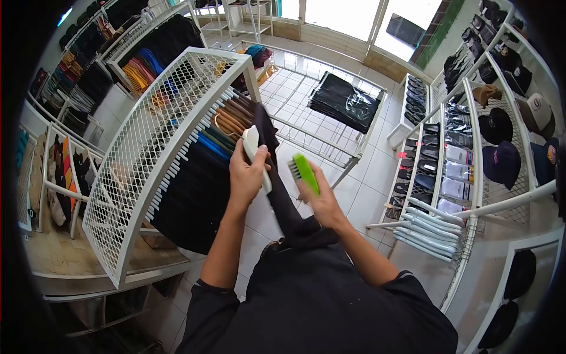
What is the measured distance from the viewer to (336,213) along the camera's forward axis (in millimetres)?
348

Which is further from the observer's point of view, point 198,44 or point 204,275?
point 198,44

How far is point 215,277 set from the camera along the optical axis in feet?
0.99

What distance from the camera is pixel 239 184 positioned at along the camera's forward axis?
1.049ft

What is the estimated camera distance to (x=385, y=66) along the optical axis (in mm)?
1697

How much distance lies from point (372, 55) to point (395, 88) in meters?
0.50

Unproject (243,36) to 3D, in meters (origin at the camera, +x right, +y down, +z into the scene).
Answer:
(-0.767, -2.156, 2.118)

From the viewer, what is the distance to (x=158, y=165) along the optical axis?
1.367 ft

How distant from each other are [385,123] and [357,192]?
836 mm

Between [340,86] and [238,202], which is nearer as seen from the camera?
[238,202]

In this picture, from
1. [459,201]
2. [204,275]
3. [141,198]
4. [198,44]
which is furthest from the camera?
[198,44]

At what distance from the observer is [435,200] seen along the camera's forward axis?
65.7 cm

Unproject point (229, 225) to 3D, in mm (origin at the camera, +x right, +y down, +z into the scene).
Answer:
(-119, 92, 314)

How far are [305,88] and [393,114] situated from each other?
1.11 metres

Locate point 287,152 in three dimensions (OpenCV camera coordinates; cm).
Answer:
(-5.2, -19.6, 149.6)

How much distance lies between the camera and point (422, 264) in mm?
797

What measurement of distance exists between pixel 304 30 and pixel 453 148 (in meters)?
2.27

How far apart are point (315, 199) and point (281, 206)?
9.5 centimetres

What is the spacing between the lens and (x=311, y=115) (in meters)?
1.14

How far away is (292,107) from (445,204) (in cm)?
107.6

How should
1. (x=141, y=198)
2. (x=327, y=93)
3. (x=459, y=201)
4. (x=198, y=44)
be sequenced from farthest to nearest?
(x=198, y=44) → (x=327, y=93) → (x=459, y=201) → (x=141, y=198)

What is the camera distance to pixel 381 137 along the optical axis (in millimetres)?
1608
